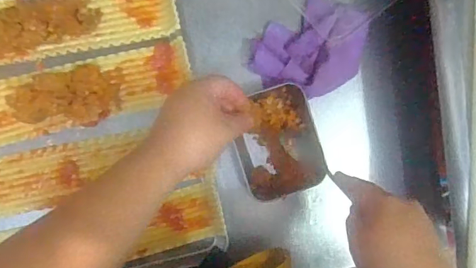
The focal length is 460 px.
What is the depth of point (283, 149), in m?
0.580
